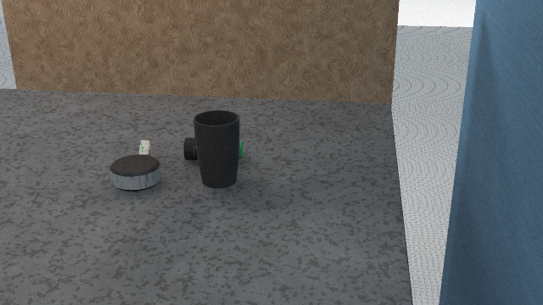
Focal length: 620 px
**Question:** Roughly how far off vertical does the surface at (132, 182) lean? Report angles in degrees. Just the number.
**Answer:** 0

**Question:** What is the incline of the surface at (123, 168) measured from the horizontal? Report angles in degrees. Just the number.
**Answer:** 1

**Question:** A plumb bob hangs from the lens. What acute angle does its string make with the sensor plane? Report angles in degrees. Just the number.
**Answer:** 23

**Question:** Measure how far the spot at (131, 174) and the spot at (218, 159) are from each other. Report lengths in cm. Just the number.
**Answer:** 14.8

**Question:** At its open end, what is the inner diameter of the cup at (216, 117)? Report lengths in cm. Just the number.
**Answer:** 7.2

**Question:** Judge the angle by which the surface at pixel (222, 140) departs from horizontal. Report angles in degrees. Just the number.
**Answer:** 88

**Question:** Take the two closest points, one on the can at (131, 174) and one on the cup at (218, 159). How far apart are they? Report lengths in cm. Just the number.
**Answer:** 6.8

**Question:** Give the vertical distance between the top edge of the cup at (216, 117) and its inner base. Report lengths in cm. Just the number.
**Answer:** 11.6

